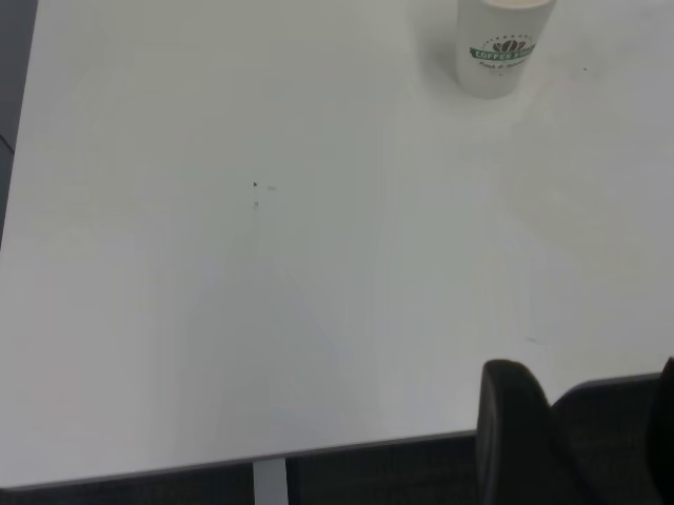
what is distance of the cup at (503, 45) to the camera
(Unit: centimeters) No need to be exact. Answer: about 53 centimeters
Work out how far point (201, 428) is from the camera's viewpoint. (Unit: centimeters) No need to be exact. Answer: about 47 centimeters
Which is closer to where the photo was taken from, point (286, 450) or point (165, 109)? Answer: point (286, 450)
How far is point (633, 142) from me, looking through this camera? (Unit: centimeters) No need to be exact. Answer: about 57 centimeters
